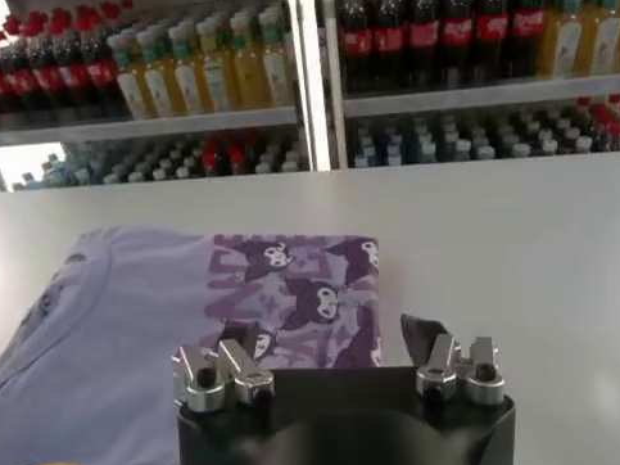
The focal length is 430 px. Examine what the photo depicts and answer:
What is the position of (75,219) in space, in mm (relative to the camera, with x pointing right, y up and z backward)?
(-267, 15, -489)

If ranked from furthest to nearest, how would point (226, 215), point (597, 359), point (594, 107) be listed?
point (594, 107)
point (226, 215)
point (597, 359)

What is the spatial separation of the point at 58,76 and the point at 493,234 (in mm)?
1104

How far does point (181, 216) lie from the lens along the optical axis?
46.1 cm

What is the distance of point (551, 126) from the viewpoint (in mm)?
1068

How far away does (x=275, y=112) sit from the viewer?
3.294 feet

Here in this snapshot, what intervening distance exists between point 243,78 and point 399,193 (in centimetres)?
69.6

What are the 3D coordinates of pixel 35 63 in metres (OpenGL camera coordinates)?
(-0.658, 0.404, -1.038)

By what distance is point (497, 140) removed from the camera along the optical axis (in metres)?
1.077

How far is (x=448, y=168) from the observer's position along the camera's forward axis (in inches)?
18.66

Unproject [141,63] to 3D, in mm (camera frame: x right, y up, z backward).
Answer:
(-404, 405, -1036)

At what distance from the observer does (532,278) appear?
1.017 feet

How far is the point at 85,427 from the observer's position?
248 millimetres

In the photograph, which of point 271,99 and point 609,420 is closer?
point 609,420

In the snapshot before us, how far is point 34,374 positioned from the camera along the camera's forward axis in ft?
0.935

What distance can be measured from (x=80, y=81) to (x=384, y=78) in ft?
2.406

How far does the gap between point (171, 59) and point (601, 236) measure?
3.206 feet

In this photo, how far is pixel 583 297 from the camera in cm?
28.7

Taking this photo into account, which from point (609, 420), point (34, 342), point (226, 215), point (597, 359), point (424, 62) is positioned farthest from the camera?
point (424, 62)

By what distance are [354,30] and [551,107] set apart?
0.613 meters

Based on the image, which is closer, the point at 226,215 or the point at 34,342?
the point at 34,342

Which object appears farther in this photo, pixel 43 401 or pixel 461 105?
pixel 461 105

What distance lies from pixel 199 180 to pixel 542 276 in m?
0.395
